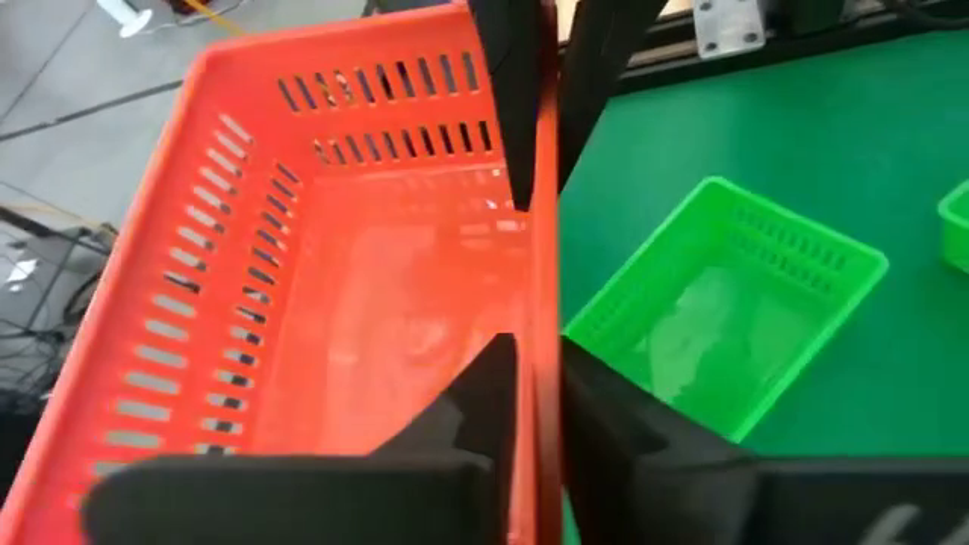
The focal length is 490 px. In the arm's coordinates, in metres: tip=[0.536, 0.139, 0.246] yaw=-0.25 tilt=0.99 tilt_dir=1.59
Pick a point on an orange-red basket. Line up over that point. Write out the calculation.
Orange-red basket: at (303, 303)
Going straight down, the gripper lands at: (656, 513)
Offset right in the picture ≈ -0.110 m
Offset up in the picture ≈ 0.060 m
Picture right, in the arm's axes = (cos(yaw), sin(yaw)) = (cos(-0.25), sin(-0.25)) = (0.969, -0.247)
Picture up, in the arm's axes = (-sin(yaw), cos(yaw)) = (0.247, 0.969)
Move = offset right * picture right + offset up * picture up = -0.110 * (0.969, -0.247) + 0.060 * (0.247, 0.969) = (-0.092, 0.085) m
New position = tip + move = (0.536, 0.139) + (-0.092, 0.085) = (0.444, 0.224) m
Distance to move = sqrt((-0.092)^2 + 0.085^2) = 0.125 m
Lined up already (within 0.02 m)? 0.125 >= 0.02, so no
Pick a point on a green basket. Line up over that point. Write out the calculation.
Green basket: at (712, 311)
Going straight down, the gripper lands at: (656, 513)
Offset right in the picture ≈ 0.060 m
Offset up in the picture ≈ 0.121 m
Picture right, in the arm's axes = (cos(yaw), sin(yaw)) = (cos(-0.25), sin(-0.25)) = (0.969, -0.247)
Picture up, in the arm's axes = (-sin(yaw), cos(yaw)) = (0.247, 0.969)
Move = offset right * picture right + offset up * picture up = 0.060 * (0.969, -0.247) + 0.121 * (0.247, 0.969) = (0.088, 0.102) m
New position = tip + move = (0.536, 0.139) + (0.088, 0.102) = (0.624, 0.241) m
Distance to move = sqrt(0.088^2 + 0.102^2) = 0.135 m
Lined up already (within 0.02 m)? 0.135 >= 0.02, so no
